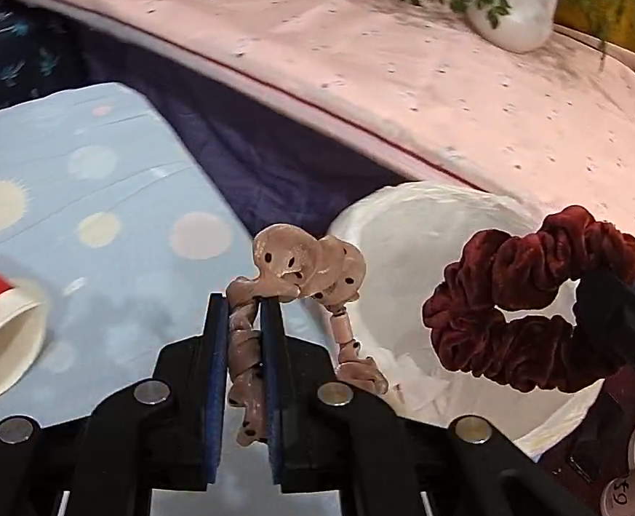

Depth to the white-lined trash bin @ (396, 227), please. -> Maybe 41.4 centimeters.
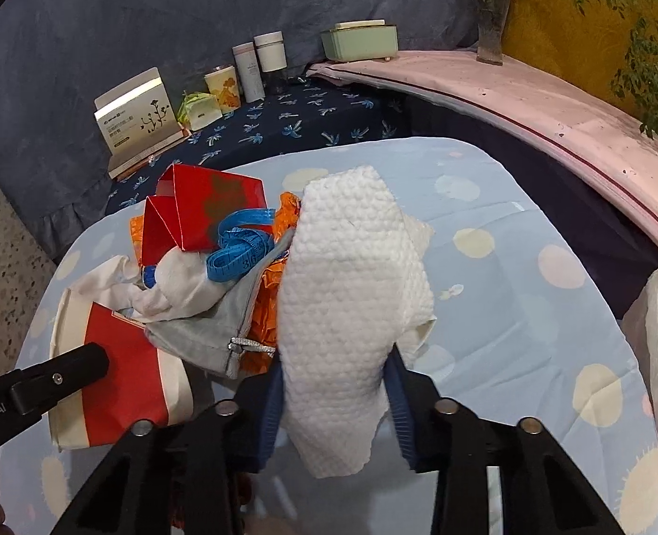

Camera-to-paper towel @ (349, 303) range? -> The paper towel @ (349, 303) sits about 9.8 centimeters away.
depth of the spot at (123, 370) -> The spot at (123, 370) sits about 11.8 centimeters away.
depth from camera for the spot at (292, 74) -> Estimated at 76.5 centimeters.
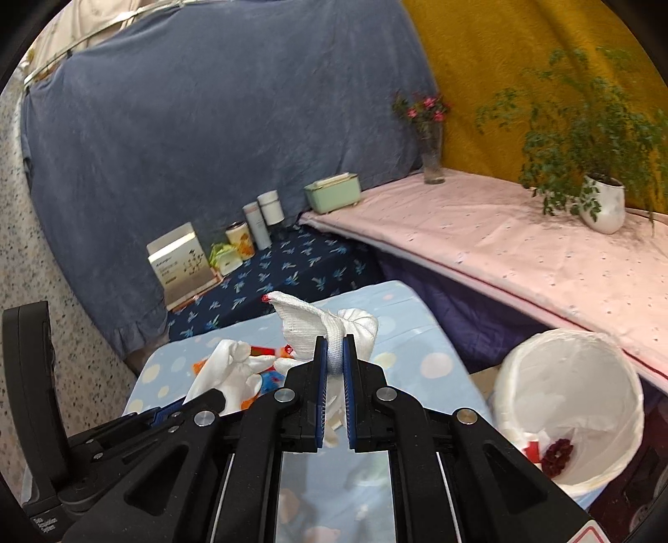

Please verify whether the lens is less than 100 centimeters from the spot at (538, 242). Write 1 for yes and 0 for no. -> 1
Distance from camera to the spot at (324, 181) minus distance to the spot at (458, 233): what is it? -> by 32.2 centimeters
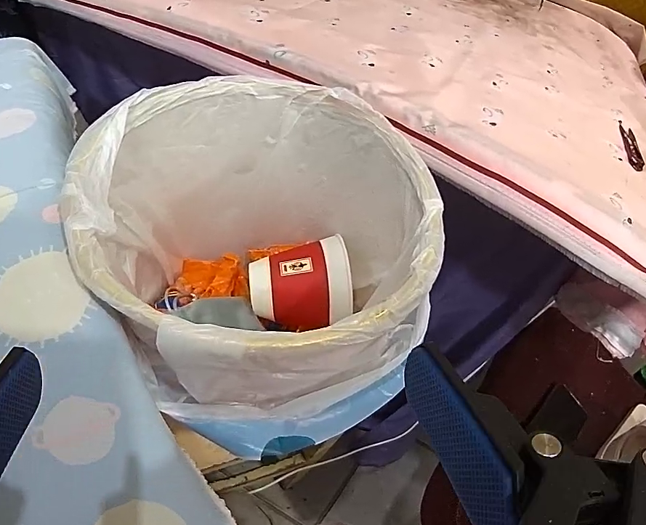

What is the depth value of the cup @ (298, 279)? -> 38.3 centimeters.
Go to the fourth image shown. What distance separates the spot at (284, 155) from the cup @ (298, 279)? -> Roughly 11.2 centimeters.
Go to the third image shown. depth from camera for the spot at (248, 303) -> Close to 68.7 centimeters.
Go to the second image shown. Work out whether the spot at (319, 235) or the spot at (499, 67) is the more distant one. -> The spot at (499, 67) is the farther one.
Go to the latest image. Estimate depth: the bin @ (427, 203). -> 29.0 centimeters or so.
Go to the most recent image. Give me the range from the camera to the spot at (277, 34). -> Roughly 38.2 centimeters from the viewpoint.
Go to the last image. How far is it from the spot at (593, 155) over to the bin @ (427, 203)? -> Somewhere around 21.2 centimeters.
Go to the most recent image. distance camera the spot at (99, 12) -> About 41.8 centimeters.
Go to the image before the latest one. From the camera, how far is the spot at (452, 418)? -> Approximately 6.5 centimeters.
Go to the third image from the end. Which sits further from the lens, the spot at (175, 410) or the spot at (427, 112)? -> That's the spot at (427, 112).
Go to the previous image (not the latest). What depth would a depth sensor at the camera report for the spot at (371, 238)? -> I'd estimate 69.7 centimeters.
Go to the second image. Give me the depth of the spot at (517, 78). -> Estimated at 52.6 centimeters.
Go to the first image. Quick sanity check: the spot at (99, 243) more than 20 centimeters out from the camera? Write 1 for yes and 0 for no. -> 1
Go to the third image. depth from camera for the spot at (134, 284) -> Close to 76.1 centimeters.
